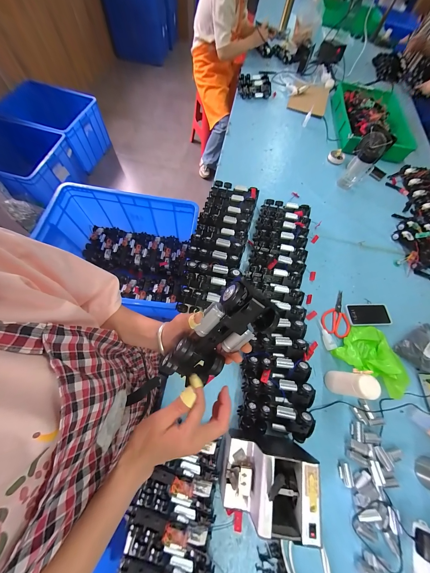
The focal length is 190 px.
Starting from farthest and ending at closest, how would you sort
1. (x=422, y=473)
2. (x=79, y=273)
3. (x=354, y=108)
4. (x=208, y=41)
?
(x=208, y=41) → (x=354, y=108) → (x=422, y=473) → (x=79, y=273)

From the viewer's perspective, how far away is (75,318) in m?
0.242

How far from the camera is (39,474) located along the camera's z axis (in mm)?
173

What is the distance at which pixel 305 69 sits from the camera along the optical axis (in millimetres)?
1230

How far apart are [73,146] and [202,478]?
80.39 inches

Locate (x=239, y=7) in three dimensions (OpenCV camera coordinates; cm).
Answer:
(14.5, -167.5, 114.0)

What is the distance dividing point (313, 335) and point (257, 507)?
45.1 centimetres

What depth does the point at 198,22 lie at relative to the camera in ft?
3.669

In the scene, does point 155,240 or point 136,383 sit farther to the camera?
point 155,240

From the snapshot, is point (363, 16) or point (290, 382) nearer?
point (290, 382)

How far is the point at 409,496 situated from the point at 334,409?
25.9 cm

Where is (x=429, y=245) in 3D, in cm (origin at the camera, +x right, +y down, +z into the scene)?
(88.2, -17.1, 78.3)

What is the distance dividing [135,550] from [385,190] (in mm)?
1541

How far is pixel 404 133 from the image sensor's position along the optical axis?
1020 mm

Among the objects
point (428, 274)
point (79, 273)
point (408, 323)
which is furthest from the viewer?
point (428, 274)

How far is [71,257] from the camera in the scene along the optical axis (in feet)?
0.892

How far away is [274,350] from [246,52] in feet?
5.935

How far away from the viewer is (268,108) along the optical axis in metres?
1.079

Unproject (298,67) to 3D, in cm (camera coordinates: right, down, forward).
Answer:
(54.2, -142.0, 123.3)

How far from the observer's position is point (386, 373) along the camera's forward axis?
53.4 centimetres

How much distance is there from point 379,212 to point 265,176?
0.554 metres

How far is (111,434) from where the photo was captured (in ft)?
0.902
